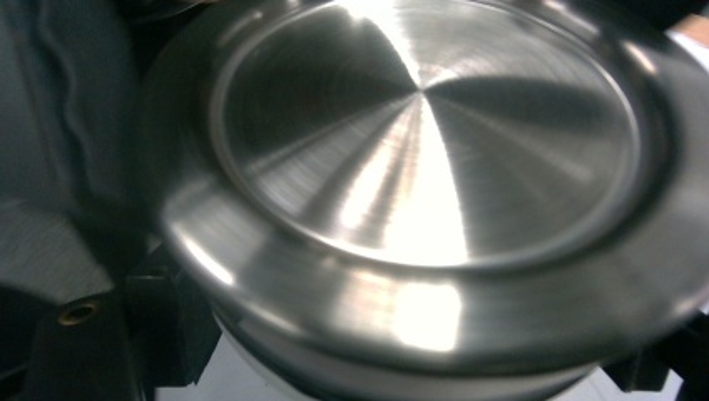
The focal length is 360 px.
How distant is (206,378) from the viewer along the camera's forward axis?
18.0cm
